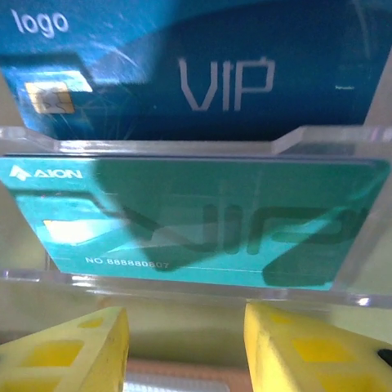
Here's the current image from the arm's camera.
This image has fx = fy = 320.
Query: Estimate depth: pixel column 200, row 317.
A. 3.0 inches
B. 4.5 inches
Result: B. 4.5 inches
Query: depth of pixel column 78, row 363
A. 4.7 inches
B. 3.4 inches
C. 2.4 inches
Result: C. 2.4 inches
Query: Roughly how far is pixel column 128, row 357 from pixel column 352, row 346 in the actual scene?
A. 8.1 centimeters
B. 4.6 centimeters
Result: A. 8.1 centimeters
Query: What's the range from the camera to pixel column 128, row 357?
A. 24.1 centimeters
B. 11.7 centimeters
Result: B. 11.7 centimeters
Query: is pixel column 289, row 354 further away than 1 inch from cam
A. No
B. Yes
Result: B. Yes
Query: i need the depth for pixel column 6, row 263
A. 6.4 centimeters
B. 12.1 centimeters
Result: B. 12.1 centimeters
